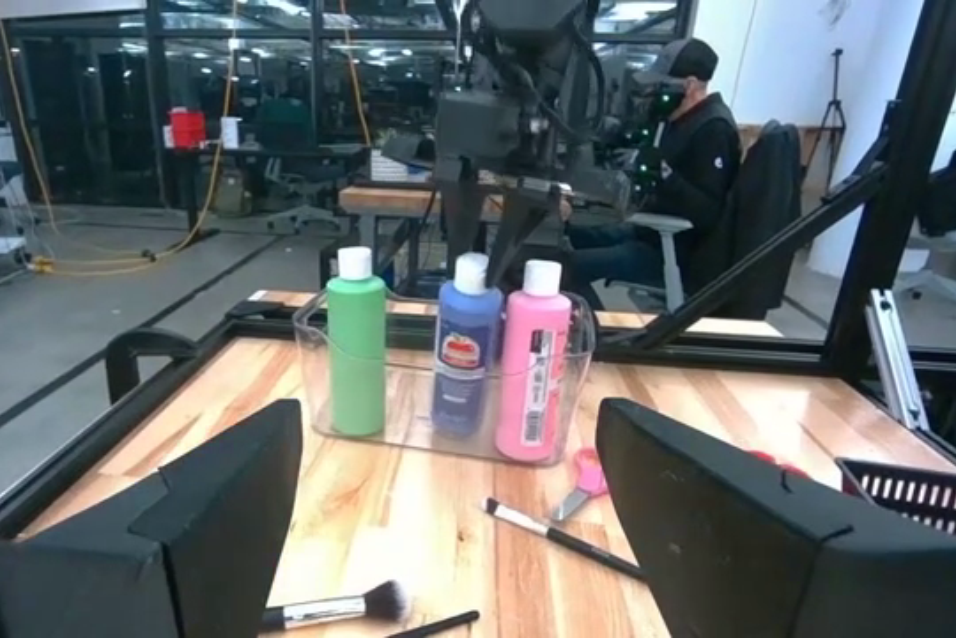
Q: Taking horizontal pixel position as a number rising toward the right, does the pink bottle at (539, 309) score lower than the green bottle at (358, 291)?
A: no
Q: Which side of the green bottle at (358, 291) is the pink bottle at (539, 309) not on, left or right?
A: left
